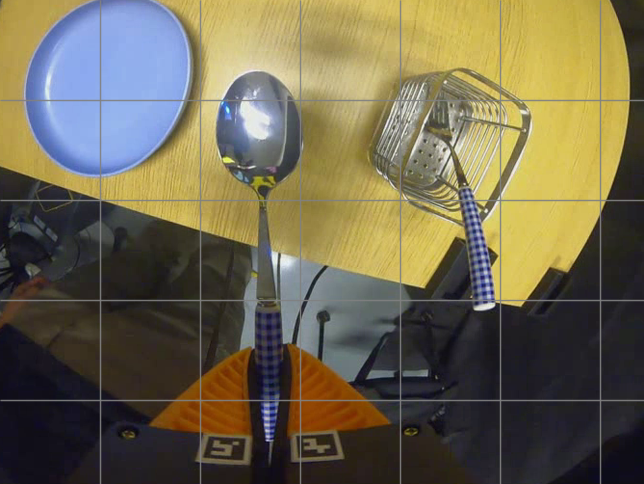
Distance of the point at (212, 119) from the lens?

24.8cm

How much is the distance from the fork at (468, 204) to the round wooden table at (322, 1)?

22.8cm

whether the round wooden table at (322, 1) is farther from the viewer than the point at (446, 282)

no

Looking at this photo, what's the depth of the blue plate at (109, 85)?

21.3cm

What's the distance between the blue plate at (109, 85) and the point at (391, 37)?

26.8cm

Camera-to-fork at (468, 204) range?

19.7cm

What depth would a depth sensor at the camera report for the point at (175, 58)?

20.6cm

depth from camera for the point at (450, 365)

111.5cm

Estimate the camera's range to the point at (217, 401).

9.1cm

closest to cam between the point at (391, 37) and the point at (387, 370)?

the point at (391, 37)

